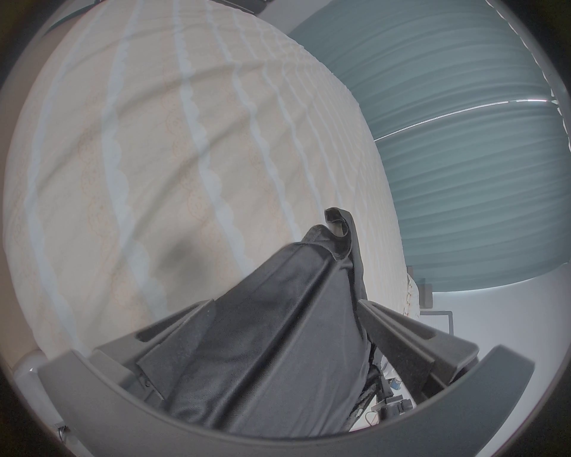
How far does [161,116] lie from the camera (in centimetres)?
9.1

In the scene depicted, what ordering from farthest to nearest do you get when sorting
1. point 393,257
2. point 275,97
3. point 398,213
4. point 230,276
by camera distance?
point 398,213 > point 393,257 > point 275,97 > point 230,276

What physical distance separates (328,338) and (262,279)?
5.79 inches

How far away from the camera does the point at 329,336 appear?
0.630ft

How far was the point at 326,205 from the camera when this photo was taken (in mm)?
241

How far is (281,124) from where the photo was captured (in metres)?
0.195

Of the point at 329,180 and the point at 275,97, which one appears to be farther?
the point at 329,180

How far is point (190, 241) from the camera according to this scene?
0.104 meters

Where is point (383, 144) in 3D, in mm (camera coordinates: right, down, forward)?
(868, -733, 1108)

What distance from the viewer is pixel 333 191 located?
0.876 ft

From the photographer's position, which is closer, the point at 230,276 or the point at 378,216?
the point at 230,276

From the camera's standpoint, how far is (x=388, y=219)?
0.677 m

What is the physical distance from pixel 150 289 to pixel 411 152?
162.4 centimetres

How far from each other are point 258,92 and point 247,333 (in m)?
0.285

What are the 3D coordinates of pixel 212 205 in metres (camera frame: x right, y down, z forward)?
(-0.059, -0.019, 0.120)

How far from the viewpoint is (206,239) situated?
11.3 cm

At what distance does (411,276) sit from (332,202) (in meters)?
1.723

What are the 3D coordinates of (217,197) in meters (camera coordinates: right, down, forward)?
(-0.057, -0.026, 0.123)

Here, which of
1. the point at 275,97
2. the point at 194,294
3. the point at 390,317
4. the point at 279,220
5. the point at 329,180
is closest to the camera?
the point at 390,317

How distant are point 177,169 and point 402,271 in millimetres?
1234

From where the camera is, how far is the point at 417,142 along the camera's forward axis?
3.028ft

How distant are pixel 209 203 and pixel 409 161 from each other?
5.093ft

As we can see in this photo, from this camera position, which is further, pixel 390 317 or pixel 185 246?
pixel 185 246
